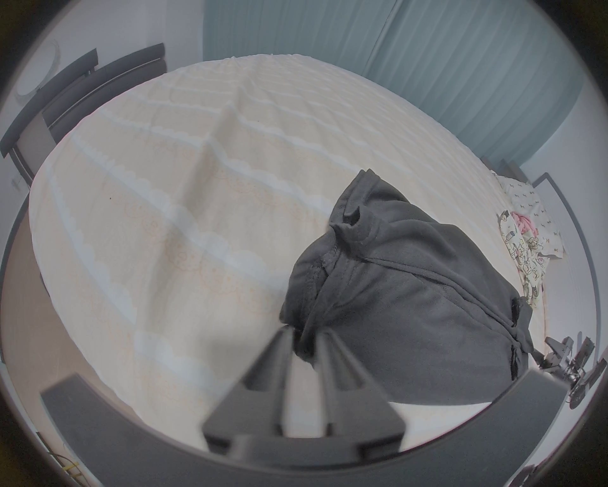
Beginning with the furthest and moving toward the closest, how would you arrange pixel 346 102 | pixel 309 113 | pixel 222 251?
pixel 346 102, pixel 309 113, pixel 222 251

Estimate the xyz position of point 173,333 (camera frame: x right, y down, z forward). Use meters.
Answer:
(-0.078, 0.054, 0.075)

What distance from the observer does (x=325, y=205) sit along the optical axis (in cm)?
14.5

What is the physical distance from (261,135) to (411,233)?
7.43 inches

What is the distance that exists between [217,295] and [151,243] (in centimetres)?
6.4

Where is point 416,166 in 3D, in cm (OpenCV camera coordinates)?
(19.8, -13.6, 23.8)

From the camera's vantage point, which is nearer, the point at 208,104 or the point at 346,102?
the point at 208,104

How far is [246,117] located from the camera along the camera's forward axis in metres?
0.179

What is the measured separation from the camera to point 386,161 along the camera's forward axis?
0.210 metres

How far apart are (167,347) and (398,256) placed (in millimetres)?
173

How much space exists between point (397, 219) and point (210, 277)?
0.156m

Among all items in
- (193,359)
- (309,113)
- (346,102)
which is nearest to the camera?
(193,359)

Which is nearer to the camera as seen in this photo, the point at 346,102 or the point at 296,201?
the point at 296,201

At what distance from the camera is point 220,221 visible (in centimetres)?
11.4

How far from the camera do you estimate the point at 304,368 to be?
0.280 ft

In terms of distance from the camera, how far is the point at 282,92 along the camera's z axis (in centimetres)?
24.7

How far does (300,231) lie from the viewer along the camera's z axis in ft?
0.420

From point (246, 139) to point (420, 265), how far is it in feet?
0.703

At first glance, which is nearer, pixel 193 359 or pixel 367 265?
pixel 193 359

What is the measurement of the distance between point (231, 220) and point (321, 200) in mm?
80

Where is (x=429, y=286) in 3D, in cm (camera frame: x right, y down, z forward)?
(11.3, 3.8, 12.2)

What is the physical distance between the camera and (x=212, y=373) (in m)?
0.073

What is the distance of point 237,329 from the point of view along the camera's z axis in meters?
0.088
